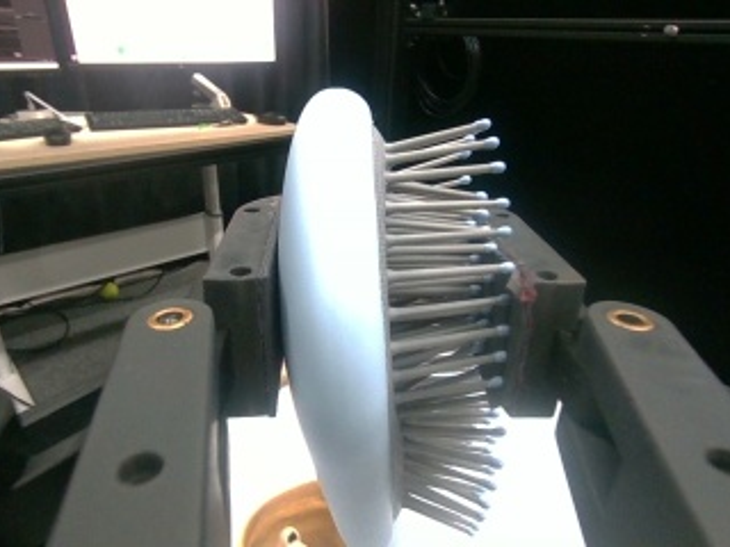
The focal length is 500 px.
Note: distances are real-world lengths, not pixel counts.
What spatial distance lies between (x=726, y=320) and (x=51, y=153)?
1.445 metres

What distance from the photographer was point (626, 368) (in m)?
0.070

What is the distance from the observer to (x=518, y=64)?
1.248m

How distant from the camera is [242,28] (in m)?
1.579

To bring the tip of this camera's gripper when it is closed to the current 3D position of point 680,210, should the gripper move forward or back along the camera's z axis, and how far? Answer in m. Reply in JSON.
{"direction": "forward", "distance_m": 0.930}

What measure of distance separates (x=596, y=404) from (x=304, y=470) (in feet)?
1.183

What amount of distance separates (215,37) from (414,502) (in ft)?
5.604

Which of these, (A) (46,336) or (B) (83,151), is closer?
(B) (83,151)

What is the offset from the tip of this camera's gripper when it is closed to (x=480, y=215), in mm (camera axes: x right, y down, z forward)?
(25, -8, 3)

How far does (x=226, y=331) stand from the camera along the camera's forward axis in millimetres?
83

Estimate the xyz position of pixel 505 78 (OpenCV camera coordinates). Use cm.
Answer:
(36.0, -50.3, 128.6)

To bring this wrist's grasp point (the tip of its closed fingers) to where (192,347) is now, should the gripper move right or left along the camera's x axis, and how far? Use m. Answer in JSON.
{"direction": "left", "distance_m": 0.026}

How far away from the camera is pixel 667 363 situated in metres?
0.071

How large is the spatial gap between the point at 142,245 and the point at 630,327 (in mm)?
1800

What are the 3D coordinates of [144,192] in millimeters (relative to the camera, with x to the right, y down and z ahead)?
(-795, -292, 1754)

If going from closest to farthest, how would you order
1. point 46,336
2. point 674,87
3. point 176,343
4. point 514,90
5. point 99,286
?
point 176,343
point 674,87
point 514,90
point 46,336
point 99,286

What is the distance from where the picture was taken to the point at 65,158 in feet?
3.282

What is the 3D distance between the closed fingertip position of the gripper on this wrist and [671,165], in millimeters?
1138

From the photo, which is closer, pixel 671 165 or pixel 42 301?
pixel 671 165

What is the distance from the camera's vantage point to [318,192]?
83 millimetres

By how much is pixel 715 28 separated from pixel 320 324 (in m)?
1.125

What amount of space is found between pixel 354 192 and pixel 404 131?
1507 millimetres

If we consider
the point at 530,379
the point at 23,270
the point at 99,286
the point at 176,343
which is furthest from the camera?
the point at 99,286

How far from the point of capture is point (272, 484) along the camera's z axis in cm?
38.2

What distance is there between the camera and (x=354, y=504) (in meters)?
0.088

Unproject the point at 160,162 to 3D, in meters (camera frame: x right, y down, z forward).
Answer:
(-0.448, -0.242, 1.066)

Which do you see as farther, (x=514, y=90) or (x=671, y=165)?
(x=514, y=90)
